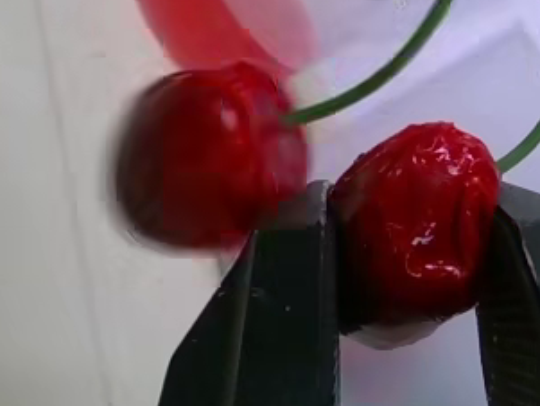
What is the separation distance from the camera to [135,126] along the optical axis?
0.102 meters

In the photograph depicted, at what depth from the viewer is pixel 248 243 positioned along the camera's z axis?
3.04 inches

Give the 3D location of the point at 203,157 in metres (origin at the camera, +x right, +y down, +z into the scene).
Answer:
(-0.008, -0.006, 0.092)

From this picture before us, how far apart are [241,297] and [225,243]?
32mm

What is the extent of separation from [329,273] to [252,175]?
26 millimetres

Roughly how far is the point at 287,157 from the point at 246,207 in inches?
0.51

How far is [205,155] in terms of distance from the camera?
0.092m

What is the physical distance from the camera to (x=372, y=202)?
0.275ft

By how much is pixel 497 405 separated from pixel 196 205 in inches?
1.78

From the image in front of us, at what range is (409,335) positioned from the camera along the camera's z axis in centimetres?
8.7

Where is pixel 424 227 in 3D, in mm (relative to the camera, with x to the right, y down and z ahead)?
(18, 3, 82)

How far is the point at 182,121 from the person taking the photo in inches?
3.66

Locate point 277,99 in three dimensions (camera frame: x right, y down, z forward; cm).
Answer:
(0.1, -1.6, 10.6)

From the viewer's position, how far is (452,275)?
8.1 centimetres

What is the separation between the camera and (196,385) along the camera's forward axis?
65mm

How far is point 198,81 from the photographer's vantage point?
0.311ft
